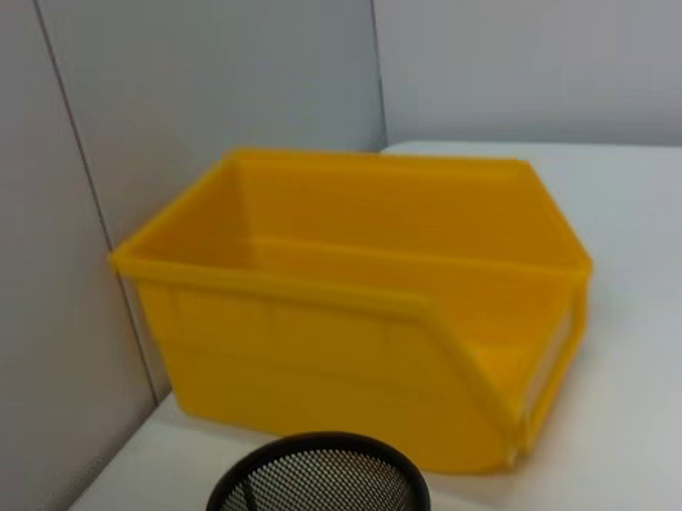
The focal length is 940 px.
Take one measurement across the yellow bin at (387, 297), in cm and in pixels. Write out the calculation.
Physical size: about 24.2 cm
Opposite edges: (141, 302), (584, 320)
Apparent size = sqrt((584 - 141)^2 + (320 - 302)^2) = 443 px
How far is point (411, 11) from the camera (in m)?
0.80
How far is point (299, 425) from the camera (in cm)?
52.4
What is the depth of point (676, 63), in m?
0.73
